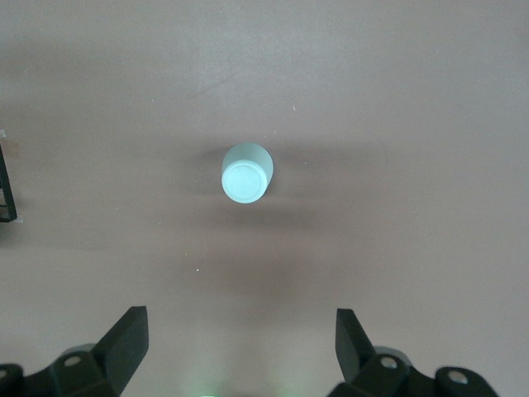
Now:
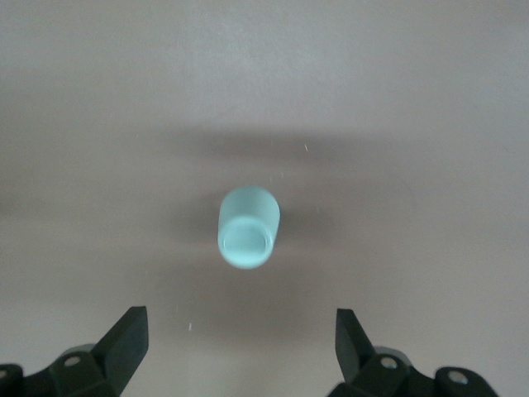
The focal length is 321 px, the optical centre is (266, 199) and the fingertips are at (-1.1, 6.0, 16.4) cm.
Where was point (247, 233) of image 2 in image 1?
[246, 172]
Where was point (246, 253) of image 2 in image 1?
[245, 189]
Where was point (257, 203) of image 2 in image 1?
[254, 152]
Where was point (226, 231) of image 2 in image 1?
[229, 172]
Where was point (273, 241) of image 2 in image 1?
[267, 181]
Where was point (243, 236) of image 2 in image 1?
[242, 174]
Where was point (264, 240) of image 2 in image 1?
[260, 179]
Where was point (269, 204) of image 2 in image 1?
[265, 155]
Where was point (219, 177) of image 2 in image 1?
[222, 134]
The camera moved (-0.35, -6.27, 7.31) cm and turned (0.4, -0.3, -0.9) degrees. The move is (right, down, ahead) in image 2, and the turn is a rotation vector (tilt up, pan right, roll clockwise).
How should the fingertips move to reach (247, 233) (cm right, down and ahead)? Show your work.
Match in image 1: (246, 172)
Lens distortion: small
Without the rotation = (246, 172) rotated by (-0.4, 0.3, 0.9) degrees = (248, 174)
Disparity in y = 174 - 233 = -59 px
Pixels from centre = 174 - 199 = -25 px
Depth = (focal length * move down - pixels from centre * move ahead) / disparity = (321 * (-6.27) - (-25) * 7.31) / (-59) = (-2012.67 - (-182.75)) / (-59) = -1829.92 / (-59) = 31.0 cm
Right of the camera = (x - centre x) * depth / focal length = (247 - 266) * 31.0 / 321 = -1.8 cm
Down from the camera = (y - centre y) * depth / focal length = (233 - 199) * 31.0 / 321 = 3.3 cm
Offset = (right, down, depth) - fingertips = (-1.8, 3.3, 31.0) - (-1.1, 6.0, 16.4) = (-0.7, -2.7, 14.6) cm
Between the fingers? no
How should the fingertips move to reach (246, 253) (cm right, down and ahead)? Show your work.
Match in image 1: (245, 189)
Lens distortion: small
Without the rotation = (245, 189) rotated by (-0.4, 0.3, 0.9) degrees = (247, 191)
Disparity in y = 191 - 253 = -62 px
Pixels from centre = 191 - 199 = -8 px
Depth = (focal length * move down - pixels from centre * move ahead) / disparity = (321 * (-6.27) - (-8) * 7.31) / (-62) = (-2012.67 - (-58.48)) / (-62) = -1954.19 / (-62) = 31.5 cm
Right of the camera = (x - centre x) * depth / focal length = (246 - 266) * 31.5 / 321 = -2.0 cm
Down from the camera = (y - centre y) * depth / focal length = (253 - 199) * 31.5 / 321 = 5.3 cm
Offset = (right, down, depth) - fingertips = (-2.0, 5.3, 31.5) - (-1.1, 6.0, 16.4) = (-0.9, -0.7, 15.1) cm
Between the fingers? no
